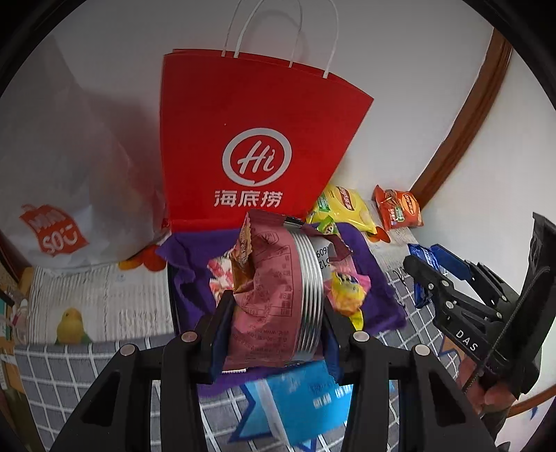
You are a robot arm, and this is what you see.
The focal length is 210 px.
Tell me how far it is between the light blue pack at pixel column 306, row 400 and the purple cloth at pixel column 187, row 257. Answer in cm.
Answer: 24.6 centimetres
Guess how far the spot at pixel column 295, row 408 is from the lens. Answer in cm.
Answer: 16.5 centimetres
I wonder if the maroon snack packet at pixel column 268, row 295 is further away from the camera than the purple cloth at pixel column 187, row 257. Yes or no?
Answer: no
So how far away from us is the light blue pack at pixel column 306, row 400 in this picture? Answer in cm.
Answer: 17.2 centimetres
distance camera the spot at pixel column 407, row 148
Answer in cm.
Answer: 43.7 centimetres
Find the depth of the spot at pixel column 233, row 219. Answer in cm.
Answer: 31.4 centimetres
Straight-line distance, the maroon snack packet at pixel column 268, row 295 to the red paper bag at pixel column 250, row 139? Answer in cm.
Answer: 18.9 centimetres
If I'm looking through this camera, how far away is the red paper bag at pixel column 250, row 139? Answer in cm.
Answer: 21.6 centimetres
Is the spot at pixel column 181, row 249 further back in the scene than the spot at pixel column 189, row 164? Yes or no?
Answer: yes
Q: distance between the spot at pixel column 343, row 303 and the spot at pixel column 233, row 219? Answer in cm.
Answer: 19.7 centimetres
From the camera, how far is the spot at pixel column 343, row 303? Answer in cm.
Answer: 26.5 centimetres
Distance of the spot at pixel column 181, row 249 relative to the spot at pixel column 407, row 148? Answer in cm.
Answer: 56.0 centimetres
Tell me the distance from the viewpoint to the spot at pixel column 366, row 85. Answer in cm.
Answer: 28.3 centimetres
